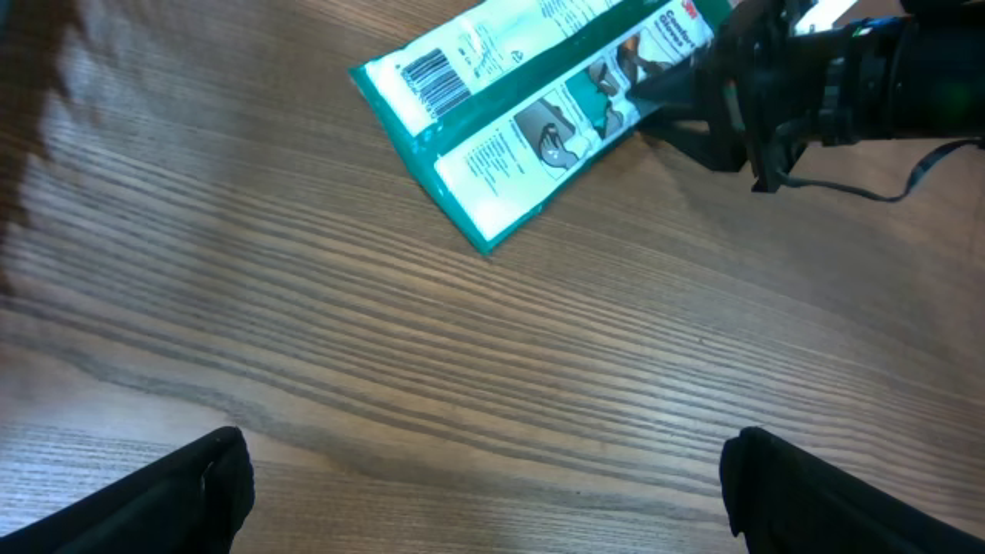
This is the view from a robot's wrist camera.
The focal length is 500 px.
In the gripper frame, how far must I translate up or down so I'm aligned with the green packet located at (504, 108), in cm? Roughly is fine. Return JSON. Positive means up.
Answer: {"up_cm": 3}
How far is the green packet located at (504, 108) beyond where the jaws currently end, along the gripper axis, in cm? Roughly is fine. Return JSON.
Answer: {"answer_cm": 27}
